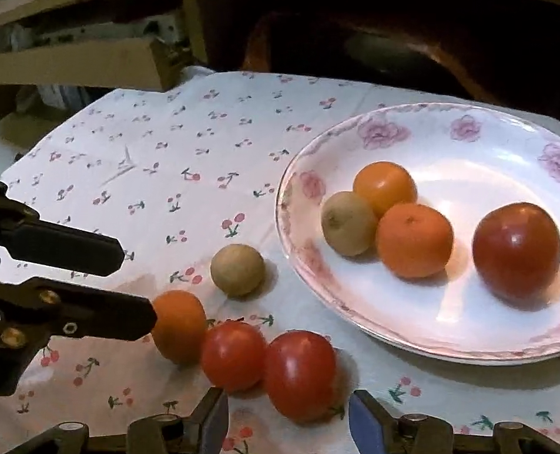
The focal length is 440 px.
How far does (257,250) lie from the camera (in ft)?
0.760

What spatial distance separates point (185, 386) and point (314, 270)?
0.248 feet

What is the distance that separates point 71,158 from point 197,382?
256 millimetres

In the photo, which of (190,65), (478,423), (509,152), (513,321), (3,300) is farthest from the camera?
(190,65)

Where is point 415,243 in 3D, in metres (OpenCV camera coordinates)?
(0.057, 0.006, 0.179)

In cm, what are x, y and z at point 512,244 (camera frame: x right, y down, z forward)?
(9.4, 0.4, 15.9)

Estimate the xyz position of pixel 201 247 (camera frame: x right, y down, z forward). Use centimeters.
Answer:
(-4.4, 1.1, 24.2)

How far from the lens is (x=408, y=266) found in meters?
0.183

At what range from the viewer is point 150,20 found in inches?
16.82

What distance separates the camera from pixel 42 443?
70 millimetres

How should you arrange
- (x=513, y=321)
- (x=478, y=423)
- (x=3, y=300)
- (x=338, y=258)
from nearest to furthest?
(x=3, y=300) → (x=478, y=423) → (x=513, y=321) → (x=338, y=258)

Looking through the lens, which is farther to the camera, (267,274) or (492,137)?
(492,137)

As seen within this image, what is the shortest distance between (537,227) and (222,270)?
0.142 m

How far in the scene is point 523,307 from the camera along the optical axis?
0.169m

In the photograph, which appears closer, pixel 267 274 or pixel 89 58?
pixel 267 274

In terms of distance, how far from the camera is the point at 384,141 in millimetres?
256

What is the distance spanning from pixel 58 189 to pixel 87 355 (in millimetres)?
170

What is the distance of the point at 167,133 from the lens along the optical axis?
343mm

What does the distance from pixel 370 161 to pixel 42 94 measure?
0.836m

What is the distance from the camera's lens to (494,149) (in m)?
0.241

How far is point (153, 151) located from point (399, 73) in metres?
0.243

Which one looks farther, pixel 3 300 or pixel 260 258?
pixel 260 258

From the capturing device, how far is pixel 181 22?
420 millimetres
